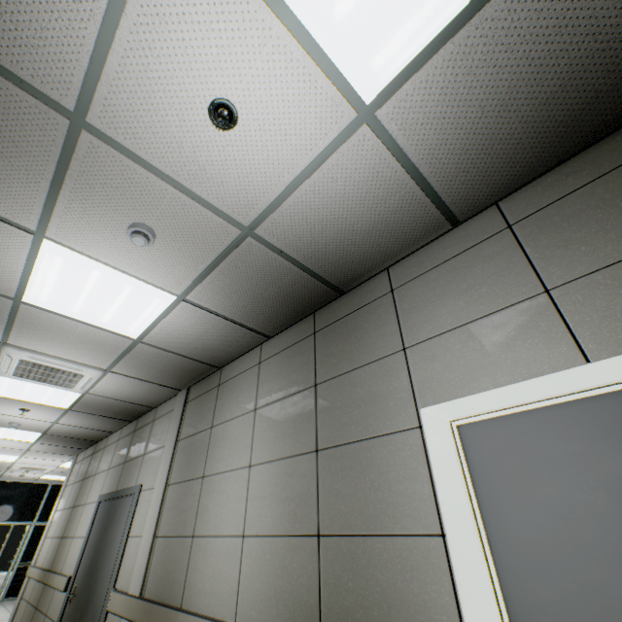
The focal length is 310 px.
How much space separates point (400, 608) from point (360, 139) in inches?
90.1

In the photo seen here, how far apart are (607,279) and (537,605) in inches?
52.4

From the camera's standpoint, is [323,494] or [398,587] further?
[323,494]

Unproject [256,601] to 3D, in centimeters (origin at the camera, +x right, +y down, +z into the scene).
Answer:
(-36, 192, 206)

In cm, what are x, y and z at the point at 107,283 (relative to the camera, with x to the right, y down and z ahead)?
(-165, -22, 252)

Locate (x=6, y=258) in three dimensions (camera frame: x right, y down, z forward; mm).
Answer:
(-2233, -388, 2279)

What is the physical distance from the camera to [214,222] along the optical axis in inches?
80.0

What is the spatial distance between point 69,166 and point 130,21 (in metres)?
0.87

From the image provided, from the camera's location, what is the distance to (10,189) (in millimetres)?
1829

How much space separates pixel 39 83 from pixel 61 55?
0.19 m

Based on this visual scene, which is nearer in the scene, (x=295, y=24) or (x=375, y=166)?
(x=295, y=24)

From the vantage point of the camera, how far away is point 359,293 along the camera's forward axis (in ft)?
8.38

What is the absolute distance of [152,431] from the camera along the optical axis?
4.72m

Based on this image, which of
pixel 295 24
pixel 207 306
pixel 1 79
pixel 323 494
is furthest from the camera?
pixel 207 306

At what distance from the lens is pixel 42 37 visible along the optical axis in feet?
4.18

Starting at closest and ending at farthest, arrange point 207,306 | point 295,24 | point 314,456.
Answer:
point 295,24 < point 314,456 < point 207,306

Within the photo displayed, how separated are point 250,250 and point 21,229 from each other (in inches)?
59.3

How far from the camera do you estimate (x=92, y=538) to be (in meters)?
4.66

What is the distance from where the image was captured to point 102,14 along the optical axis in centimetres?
122

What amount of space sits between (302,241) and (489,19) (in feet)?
4.55

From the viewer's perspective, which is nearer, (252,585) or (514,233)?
(514,233)

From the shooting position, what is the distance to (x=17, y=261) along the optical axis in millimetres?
2312

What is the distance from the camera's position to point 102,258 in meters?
2.29
